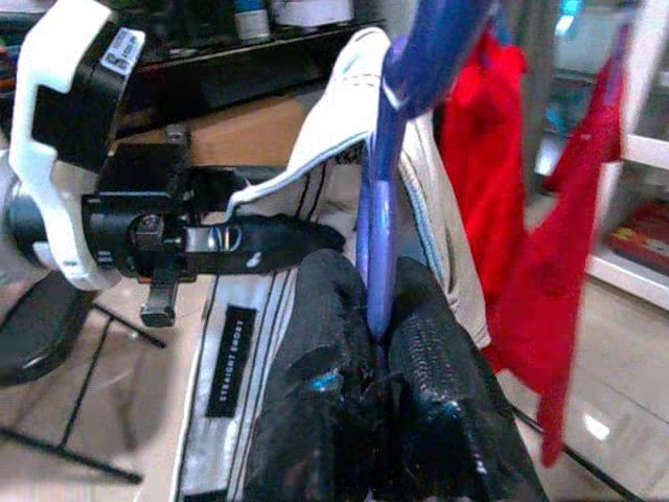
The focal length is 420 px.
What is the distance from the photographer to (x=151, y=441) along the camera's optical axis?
930 millimetres

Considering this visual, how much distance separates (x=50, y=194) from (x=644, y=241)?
135.4 cm

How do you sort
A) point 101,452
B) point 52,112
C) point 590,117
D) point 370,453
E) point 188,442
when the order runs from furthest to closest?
1. point 101,452
2. point 590,117
3. point 188,442
4. point 52,112
5. point 370,453

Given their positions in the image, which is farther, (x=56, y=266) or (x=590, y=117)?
(x=590, y=117)

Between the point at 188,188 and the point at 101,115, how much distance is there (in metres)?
0.056

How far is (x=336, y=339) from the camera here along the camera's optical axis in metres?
0.063

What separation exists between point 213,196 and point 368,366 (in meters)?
0.152

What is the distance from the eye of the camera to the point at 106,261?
6.53 inches

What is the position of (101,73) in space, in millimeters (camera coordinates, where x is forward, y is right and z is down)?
(129, -72, -53)

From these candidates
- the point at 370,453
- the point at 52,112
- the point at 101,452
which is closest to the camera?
the point at 370,453

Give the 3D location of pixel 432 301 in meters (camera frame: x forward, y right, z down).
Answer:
(0.072, 0.017, 0.009)

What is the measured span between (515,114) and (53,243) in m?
0.484

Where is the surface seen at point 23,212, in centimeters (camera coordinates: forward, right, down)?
(15.9, -11.8, -1.3)

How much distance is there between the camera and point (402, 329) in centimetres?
6.8

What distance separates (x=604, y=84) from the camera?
48.0cm

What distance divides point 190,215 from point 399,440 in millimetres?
153

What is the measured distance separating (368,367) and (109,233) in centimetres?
13.3

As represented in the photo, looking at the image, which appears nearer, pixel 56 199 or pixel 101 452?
pixel 56 199

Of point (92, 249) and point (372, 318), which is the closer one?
point (372, 318)

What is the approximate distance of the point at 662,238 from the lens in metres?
1.107

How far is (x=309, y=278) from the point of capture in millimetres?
78

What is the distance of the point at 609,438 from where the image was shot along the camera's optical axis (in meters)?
0.884

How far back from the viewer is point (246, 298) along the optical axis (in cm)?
17.5
